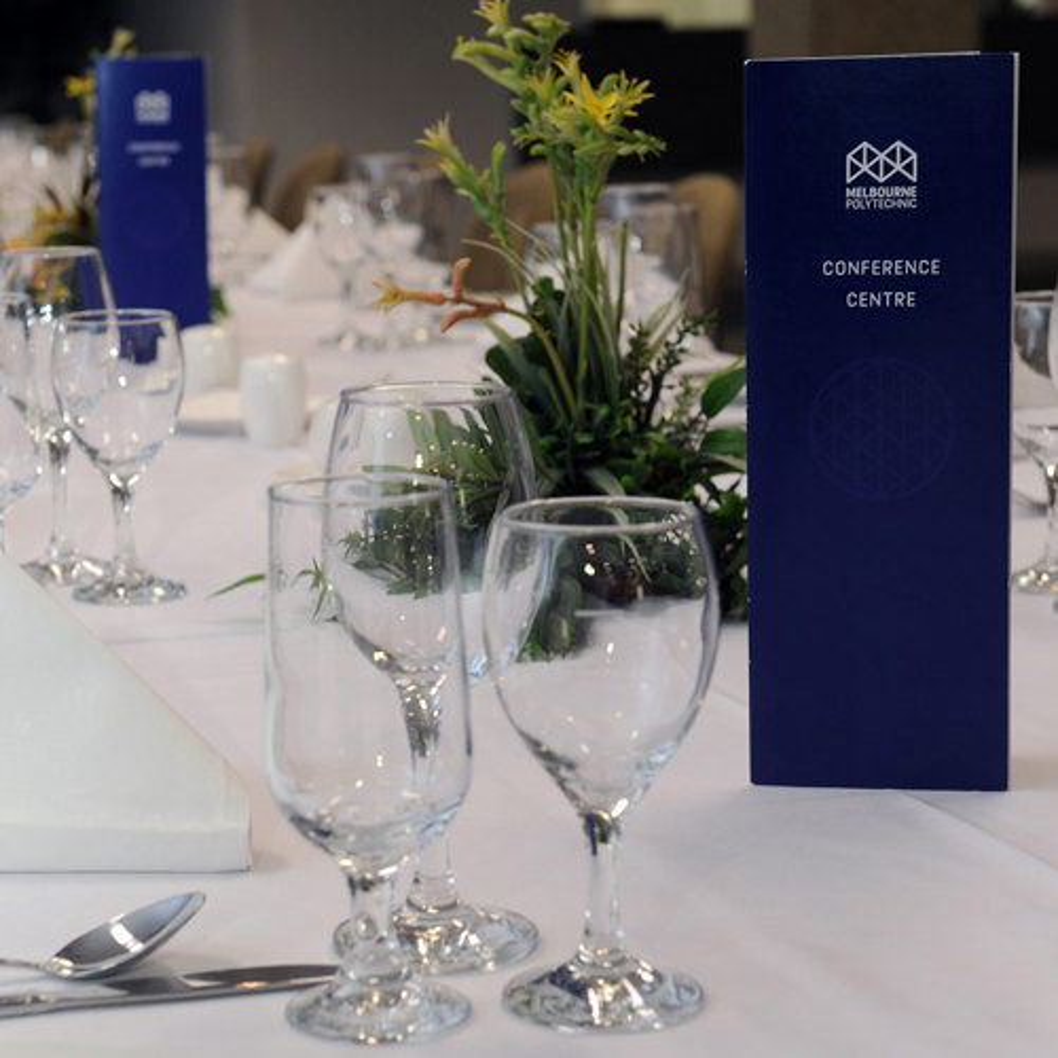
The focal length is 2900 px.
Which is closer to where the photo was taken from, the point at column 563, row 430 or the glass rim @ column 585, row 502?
the glass rim @ column 585, row 502
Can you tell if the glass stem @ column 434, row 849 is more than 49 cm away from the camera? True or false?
true
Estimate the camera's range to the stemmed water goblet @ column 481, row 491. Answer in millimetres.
920 mm
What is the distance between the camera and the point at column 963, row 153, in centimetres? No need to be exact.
98 cm
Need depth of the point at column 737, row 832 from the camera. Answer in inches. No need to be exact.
39 in
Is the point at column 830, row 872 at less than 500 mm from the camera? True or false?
false
